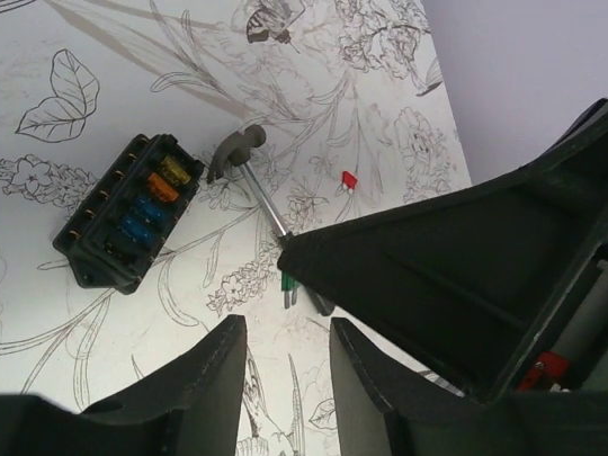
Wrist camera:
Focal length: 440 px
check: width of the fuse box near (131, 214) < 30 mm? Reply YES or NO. NO
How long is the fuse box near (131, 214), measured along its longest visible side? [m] 0.104 m
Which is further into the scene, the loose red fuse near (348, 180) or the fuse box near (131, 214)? The loose red fuse
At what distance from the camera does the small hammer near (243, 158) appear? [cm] 33.2 cm
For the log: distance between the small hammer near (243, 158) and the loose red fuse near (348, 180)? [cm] 14.6 cm
